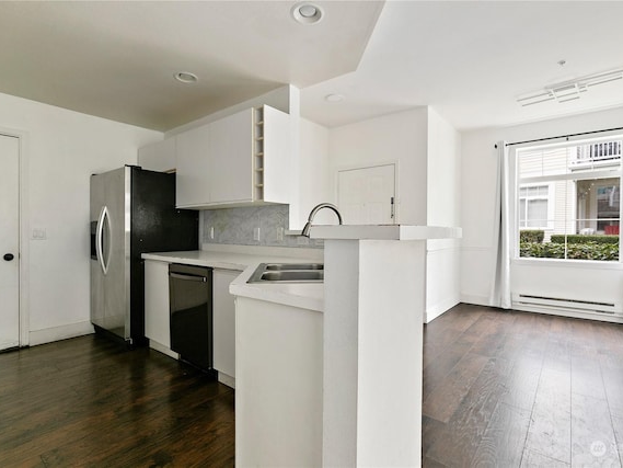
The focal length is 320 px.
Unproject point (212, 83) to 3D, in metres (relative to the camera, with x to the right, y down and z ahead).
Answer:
(-0.91, -1.39, 3.02)

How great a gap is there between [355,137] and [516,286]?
314 cm

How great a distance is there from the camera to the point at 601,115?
395 centimetres

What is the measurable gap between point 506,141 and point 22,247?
6007mm

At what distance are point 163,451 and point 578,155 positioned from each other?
5.52 metres

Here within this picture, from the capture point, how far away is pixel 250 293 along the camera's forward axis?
1177 mm

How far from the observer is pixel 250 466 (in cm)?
122

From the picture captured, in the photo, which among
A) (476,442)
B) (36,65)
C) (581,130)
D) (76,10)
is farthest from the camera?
(581,130)

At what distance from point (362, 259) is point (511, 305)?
4.69 m

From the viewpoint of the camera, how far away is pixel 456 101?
3678mm

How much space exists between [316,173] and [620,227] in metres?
3.94

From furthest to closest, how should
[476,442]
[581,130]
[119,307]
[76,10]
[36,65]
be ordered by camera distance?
[581,130]
[119,307]
[36,65]
[76,10]
[476,442]

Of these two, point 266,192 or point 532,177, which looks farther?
point 532,177

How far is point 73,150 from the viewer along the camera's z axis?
143 inches

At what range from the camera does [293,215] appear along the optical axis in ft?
10.3

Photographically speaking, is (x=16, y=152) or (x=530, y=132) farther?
(x=530, y=132)

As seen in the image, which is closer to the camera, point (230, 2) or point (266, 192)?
point (230, 2)

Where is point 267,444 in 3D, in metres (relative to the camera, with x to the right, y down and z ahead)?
(-0.15, 0.74, 1.14)

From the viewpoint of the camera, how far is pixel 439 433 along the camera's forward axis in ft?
5.77

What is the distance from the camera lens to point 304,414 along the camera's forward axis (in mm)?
1006

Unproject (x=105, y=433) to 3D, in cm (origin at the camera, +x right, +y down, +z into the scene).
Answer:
(-115, 112, 184)

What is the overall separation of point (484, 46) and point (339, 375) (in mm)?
2833

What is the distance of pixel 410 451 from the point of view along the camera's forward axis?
1174mm
